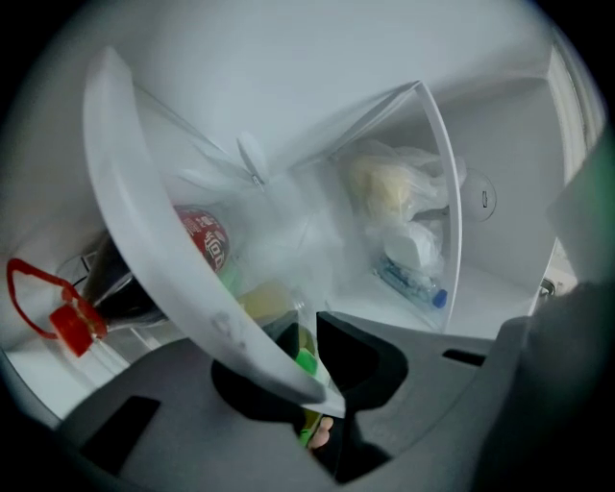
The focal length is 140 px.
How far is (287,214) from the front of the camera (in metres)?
0.359

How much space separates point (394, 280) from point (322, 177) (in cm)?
33.2

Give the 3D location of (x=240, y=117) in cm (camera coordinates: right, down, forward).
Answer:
(-4.7, -9.0, 7.9)

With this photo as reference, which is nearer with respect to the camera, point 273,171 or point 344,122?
point 344,122

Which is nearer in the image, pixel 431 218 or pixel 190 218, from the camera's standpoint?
pixel 190 218

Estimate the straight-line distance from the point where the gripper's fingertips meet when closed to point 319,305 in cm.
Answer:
36.9

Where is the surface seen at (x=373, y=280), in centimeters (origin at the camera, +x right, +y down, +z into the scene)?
(21.0, 11.4, 43.5)

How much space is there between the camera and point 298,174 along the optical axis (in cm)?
33.7

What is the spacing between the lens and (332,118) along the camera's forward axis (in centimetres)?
14.0

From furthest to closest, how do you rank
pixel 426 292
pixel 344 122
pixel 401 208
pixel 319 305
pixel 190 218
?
1. pixel 319 305
2. pixel 426 292
3. pixel 401 208
4. pixel 344 122
5. pixel 190 218

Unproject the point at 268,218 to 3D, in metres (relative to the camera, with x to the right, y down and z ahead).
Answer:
(-0.096, -0.064, 0.351)

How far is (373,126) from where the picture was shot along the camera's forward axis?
0.198 metres

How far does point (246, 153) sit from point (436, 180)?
12.82 inches

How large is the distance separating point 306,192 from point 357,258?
0.250m

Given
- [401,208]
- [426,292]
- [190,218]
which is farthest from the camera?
[426,292]

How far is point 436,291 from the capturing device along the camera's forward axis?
0.243 m

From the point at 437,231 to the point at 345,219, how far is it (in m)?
0.228

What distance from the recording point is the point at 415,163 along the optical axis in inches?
8.77

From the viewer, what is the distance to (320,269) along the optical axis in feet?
1.378

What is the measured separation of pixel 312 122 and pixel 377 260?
0.395m

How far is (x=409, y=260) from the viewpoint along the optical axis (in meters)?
0.256

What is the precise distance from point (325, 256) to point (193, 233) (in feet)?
1.107

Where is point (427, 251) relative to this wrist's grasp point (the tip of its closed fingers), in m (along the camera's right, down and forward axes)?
(0.205, -0.041, 0.106)

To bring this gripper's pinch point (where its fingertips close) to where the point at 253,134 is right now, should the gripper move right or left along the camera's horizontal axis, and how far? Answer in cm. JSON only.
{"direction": "left", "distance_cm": 5.7}

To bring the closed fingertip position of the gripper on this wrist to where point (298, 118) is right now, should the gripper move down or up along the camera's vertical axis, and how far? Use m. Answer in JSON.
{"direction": "up", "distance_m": 0.177}

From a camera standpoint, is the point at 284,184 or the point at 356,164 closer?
the point at 356,164

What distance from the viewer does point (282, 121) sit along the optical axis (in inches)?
4.38
